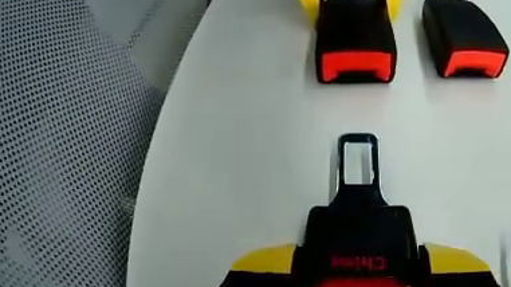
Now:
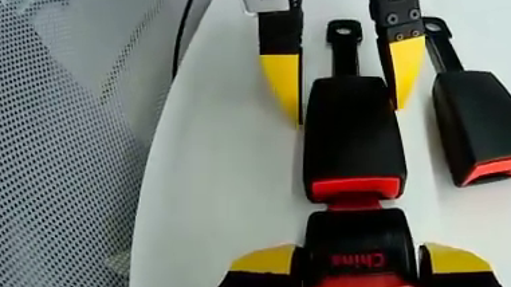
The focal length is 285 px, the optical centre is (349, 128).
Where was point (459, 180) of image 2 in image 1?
[441, 70]
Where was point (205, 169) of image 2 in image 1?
[234, 59]
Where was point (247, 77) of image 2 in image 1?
[273, 0]
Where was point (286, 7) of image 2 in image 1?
out of view
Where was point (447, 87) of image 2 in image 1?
[432, 5]
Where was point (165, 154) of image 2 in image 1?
[199, 52]
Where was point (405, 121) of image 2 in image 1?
[398, 30]
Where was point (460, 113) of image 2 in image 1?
[442, 20]
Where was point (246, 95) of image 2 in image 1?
[271, 12]
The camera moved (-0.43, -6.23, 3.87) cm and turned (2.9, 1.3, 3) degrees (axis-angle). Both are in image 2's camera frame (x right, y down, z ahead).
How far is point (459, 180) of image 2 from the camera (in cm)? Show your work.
In image 1: (441, 70)
Lens distortion: too large to triangulate
Depth by eye ≈ 14.8 cm
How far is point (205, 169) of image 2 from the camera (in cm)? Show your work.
In image 1: (234, 59)
Lens distortion: too large to triangulate
Depth by eye ≈ 15.9 cm
